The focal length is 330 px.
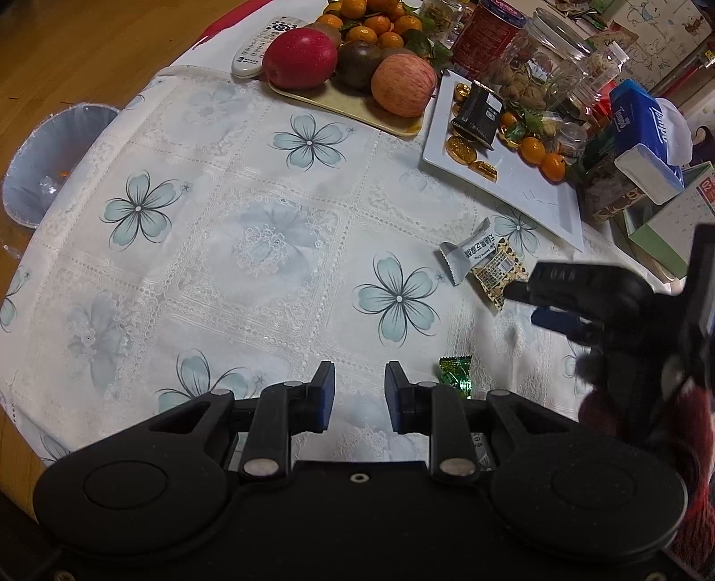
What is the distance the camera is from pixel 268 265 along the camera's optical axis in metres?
0.269

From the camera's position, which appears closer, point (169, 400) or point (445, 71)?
point (169, 400)

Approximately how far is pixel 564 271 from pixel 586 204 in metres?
0.354

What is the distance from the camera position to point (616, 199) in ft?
1.204

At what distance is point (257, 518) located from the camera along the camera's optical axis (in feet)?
0.150

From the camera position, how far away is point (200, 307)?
0.795 feet

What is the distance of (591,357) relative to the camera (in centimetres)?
17.9

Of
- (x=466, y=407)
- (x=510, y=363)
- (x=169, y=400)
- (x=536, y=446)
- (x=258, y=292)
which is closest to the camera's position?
(x=536, y=446)

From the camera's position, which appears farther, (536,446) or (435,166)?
(435,166)

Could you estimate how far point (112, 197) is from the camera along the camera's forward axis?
0.242 metres

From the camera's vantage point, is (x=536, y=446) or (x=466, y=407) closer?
(x=536, y=446)

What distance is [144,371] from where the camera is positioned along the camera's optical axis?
0.213 m

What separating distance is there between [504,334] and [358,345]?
15.6 cm

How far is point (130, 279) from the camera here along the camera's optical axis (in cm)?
22.9

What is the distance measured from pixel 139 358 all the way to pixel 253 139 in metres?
0.234

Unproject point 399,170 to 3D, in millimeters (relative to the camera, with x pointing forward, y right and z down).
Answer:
(339, 41, -130)

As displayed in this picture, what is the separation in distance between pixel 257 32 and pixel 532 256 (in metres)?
0.464

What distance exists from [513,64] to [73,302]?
0.742 metres

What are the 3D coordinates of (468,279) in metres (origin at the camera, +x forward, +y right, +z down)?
(0.323, 0.107, -0.012)

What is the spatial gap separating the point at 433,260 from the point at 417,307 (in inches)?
2.08

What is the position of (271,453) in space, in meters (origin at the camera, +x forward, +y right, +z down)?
(0.065, -0.020, 0.035)

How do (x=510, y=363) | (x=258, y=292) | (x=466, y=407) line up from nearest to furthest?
1. (x=466, y=407)
2. (x=258, y=292)
3. (x=510, y=363)

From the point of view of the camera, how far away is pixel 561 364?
0.329 m
